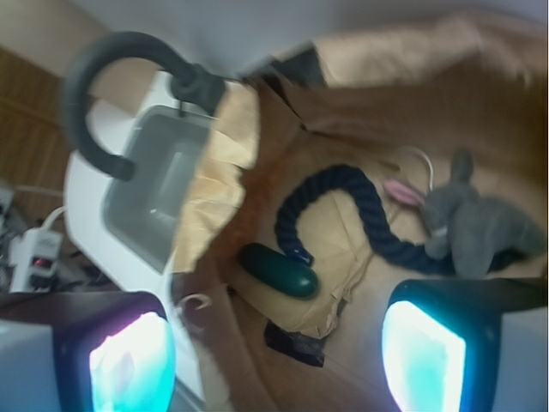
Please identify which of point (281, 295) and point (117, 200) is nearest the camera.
point (281, 295)

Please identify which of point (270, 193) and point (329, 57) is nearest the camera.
point (329, 57)

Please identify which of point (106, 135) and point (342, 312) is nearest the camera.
point (342, 312)

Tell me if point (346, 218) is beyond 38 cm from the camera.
No.

